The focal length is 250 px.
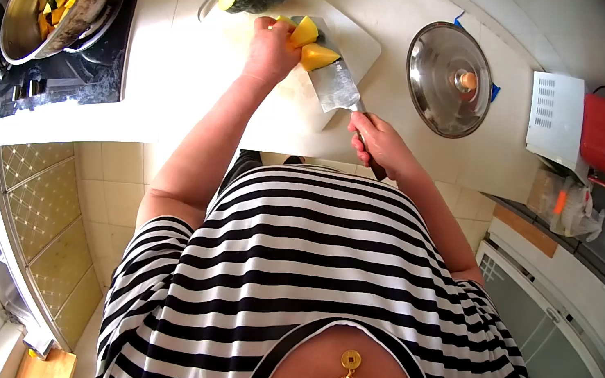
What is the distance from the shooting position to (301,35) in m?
0.347

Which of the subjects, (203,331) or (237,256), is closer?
(203,331)

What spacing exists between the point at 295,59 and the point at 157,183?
261 millimetres

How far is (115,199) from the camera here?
1.197 metres

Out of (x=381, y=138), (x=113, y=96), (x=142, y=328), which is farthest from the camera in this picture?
(x=113, y=96)

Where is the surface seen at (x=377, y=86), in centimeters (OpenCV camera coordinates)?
(17.4, -23.8, 52.8)

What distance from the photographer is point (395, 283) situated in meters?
0.182

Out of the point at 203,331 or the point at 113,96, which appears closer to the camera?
the point at 203,331

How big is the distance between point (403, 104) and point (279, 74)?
1.194ft

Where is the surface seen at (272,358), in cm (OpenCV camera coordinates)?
(-1.8, 10.8, 13.3)

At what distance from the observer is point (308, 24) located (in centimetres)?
34.3

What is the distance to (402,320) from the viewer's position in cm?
16.1

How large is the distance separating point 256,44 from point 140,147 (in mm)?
1152

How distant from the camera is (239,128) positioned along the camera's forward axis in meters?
0.326

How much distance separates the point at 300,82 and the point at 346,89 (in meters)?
0.145

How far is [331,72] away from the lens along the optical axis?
384mm

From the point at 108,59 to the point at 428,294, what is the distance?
68.9cm

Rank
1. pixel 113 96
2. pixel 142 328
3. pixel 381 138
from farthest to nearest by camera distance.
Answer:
pixel 113 96, pixel 381 138, pixel 142 328

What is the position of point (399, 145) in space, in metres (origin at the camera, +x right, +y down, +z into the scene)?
(0.144, -0.066, 0.348)

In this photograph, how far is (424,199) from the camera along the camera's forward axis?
34.1 centimetres

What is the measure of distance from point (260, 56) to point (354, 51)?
27.0 cm

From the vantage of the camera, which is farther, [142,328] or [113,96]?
[113,96]

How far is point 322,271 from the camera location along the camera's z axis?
0.186 m
